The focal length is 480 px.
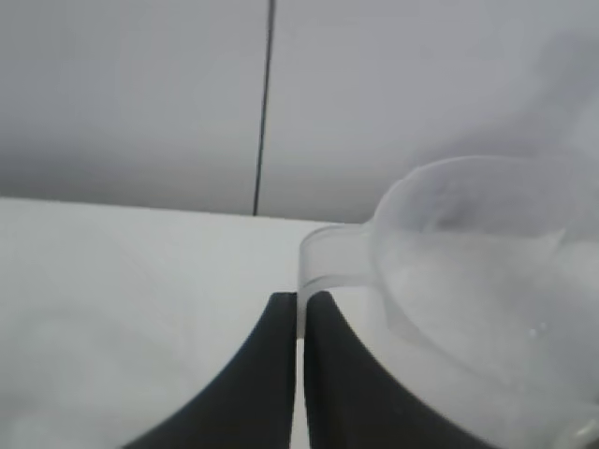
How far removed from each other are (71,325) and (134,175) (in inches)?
8.29

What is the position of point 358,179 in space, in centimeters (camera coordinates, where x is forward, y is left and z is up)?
(53.3, -5.8, 3.8)

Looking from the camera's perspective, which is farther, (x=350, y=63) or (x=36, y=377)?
(x=350, y=63)

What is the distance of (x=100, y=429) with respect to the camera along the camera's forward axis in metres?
0.289

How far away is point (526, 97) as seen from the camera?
47.0 cm

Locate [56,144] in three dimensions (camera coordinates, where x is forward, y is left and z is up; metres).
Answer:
(0.484, 0.246, 0.068)

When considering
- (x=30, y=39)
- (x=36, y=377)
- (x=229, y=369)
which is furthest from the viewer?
(x=30, y=39)

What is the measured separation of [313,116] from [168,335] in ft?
0.805

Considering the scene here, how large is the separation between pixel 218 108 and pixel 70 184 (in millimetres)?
192

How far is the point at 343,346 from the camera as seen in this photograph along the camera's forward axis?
92 millimetres

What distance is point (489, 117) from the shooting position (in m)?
0.484

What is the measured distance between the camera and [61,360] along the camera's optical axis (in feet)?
1.052

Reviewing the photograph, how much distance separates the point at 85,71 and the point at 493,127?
390mm

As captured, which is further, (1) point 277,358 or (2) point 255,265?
(2) point 255,265

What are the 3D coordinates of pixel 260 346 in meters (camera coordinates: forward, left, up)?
(0.092, 0.009, -0.025)

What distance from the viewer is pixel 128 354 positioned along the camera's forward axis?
0.327 m

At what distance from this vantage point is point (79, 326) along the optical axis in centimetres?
34.3

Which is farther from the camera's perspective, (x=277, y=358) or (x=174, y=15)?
(x=174, y=15)

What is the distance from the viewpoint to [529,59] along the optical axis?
439mm

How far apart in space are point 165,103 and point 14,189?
0.208 meters

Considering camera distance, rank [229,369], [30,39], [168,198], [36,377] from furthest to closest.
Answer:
[168,198], [30,39], [36,377], [229,369]

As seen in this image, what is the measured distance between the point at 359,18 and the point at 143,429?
34.1 cm

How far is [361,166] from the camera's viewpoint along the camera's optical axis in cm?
52.2
